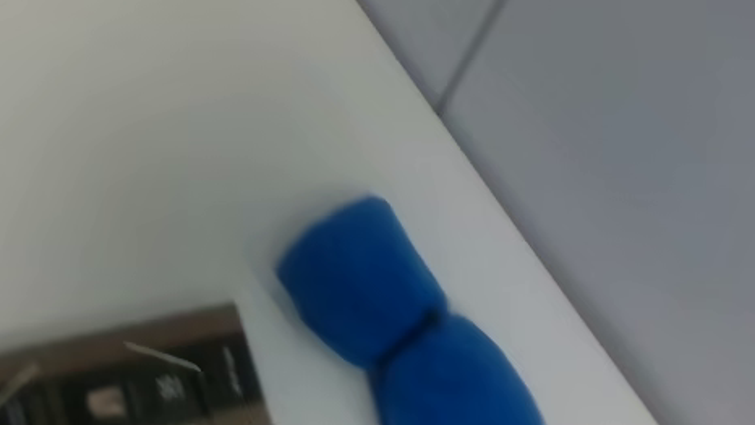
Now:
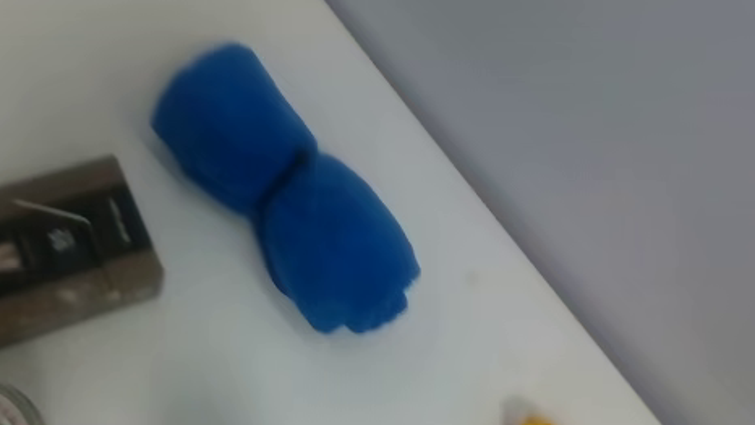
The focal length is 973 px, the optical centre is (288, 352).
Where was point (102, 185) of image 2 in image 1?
[218, 333]
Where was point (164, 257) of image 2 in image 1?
[274, 410]
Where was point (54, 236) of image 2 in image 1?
[163, 382]
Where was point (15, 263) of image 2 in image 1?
[119, 409]
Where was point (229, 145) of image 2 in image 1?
[353, 297]
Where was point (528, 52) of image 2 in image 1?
[692, 225]
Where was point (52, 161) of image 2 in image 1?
[167, 298]
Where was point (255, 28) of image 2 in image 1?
[387, 172]
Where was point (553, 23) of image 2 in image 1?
[725, 199]
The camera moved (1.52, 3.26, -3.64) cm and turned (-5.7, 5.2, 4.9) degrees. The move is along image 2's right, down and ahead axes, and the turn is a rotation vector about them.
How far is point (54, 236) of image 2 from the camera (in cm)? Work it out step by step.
In image 1: (163, 382)
Lens distortion: small
Without the rotation = (163, 382) rotated by (5.7, -5.2, -4.9) degrees = (71, 299)
Parallax in y = 299 - 236 = 63 px
Pixels from centre = 299 - 352 = -53 px
Depth = (focal length × move down - pixels from centre × move ahead) / parallax = (973 × 3.26 - (-53) × (-3.64)) / 63 = (3171.98 - 192.92) / 63 = 2979.06 / 63 = 47.3 cm
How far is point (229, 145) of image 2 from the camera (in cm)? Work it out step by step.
In image 1: (353, 297)
Lens distortion: small
Without the rotation = (353, 297) rotated by (5.7, -5.2, -4.9) degrees = (256, 198)
Parallax in y = 198 - 145 = 53 px
Pixels from centre = 198 - 352 = -154 px
Depth = (focal length × move down - pixels from centre × move ahead) / parallax = (973 × 3.26 - (-154) × (-3.64)) / 53 = (3171.98 - 560.56) / 53 = 2611.42 / 53 = 49.3 cm
